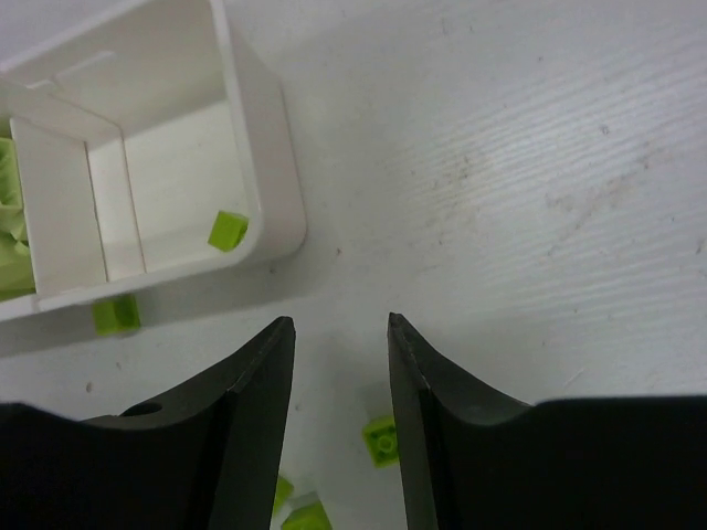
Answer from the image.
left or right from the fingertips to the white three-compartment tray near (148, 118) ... left
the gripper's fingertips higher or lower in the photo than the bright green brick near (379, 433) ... higher
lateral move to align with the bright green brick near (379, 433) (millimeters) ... 15 right
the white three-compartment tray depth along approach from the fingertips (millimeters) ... 113
